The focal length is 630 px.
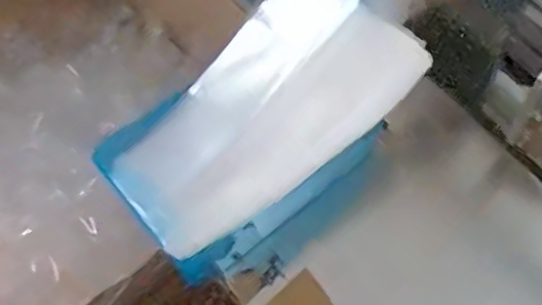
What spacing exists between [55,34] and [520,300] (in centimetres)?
68.7

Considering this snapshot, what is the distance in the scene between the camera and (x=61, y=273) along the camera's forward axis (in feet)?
2.40

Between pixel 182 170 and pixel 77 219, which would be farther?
pixel 77 219

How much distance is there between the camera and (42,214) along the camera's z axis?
740 millimetres

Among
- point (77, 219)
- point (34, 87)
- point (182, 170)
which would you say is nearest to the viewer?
point (182, 170)

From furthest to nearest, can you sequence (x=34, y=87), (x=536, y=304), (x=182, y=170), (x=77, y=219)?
(x=34, y=87), (x=77, y=219), (x=536, y=304), (x=182, y=170)

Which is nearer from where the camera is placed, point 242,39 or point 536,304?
point 242,39

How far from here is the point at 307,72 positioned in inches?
18.78

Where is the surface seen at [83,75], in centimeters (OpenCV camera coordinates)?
(-25.0, -10.4, 86.3)

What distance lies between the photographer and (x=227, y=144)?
18.64 inches

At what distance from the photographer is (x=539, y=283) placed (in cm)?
58.3

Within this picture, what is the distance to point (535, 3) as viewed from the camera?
0.53 meters

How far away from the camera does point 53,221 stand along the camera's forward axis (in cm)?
73.7

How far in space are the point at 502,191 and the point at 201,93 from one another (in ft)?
1.00

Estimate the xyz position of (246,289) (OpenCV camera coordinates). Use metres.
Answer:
(-0.018, 0.103, 0.483)

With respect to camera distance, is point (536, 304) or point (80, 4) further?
point (80, 4)

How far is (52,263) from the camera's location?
72.9 cm

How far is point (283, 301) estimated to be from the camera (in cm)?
48.0

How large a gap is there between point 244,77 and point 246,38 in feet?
0.10

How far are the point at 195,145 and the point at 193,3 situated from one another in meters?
0.55

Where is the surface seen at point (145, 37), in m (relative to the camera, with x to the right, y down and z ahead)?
(-0.173, -0.160, 0.887)

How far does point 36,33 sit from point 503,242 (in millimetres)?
665
